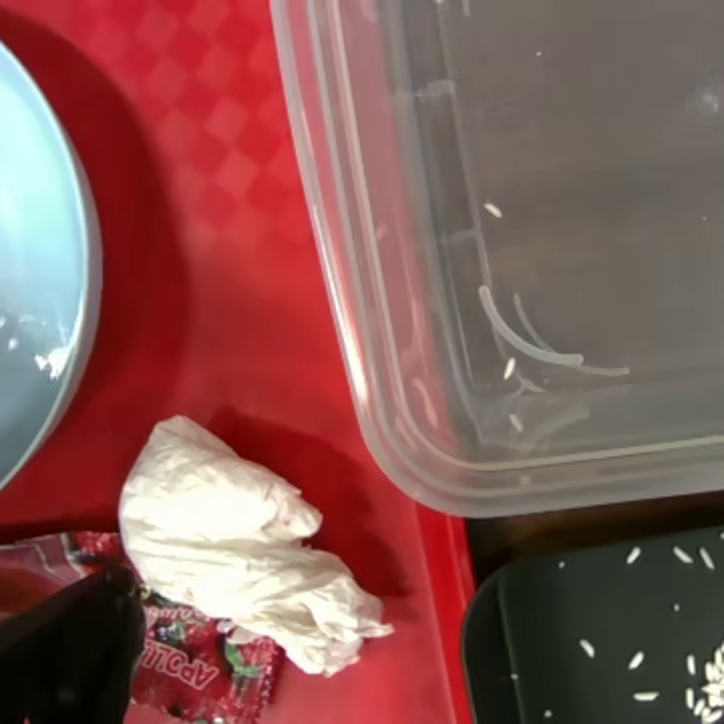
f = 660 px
**Forward distance along the gripper's pointing direction, fingertips to the white tissue wad? Measure in inches.**
2.9 inches

**The white tissue wad sits on which side of the fingers, left or right?**
left

